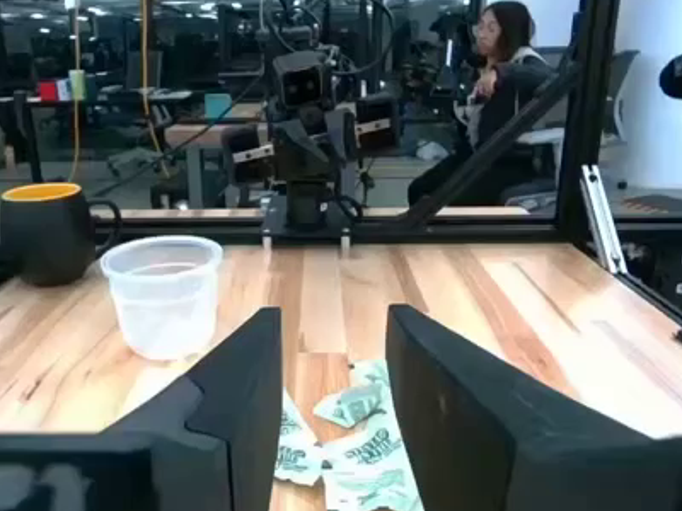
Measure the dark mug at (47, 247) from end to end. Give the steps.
Real size ≈ 12.2 cm
Edges: (47, 184), (47, 285)
Size in pixels = 285 - 184 = 101 px
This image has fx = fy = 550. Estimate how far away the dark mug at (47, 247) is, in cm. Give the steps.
Distance from the camera = focal length × real size / size in pixels = 550 × 12.2 / 101 = 66.4 cm
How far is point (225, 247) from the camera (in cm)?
76.6
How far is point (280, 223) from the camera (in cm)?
78.9
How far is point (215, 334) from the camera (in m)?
0.523
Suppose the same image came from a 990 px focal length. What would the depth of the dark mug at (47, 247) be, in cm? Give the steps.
Distance from the camera = focal length × real size / size in pixels = 990 × 12.2 / 101 = 119.6 cm
